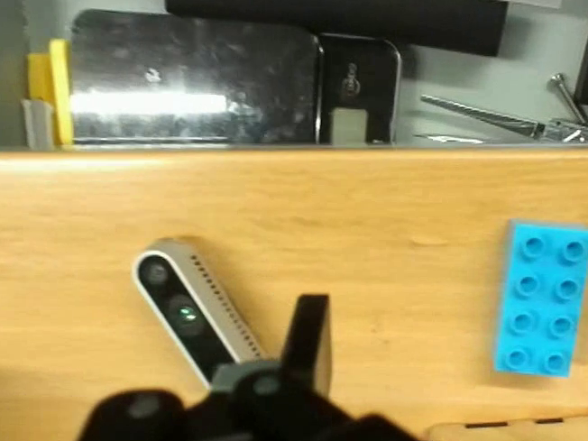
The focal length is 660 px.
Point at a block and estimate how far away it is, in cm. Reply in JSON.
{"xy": [547, 246], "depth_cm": 29.4}
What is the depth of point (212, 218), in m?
0.310
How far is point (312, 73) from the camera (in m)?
0.414
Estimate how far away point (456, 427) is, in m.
0.327
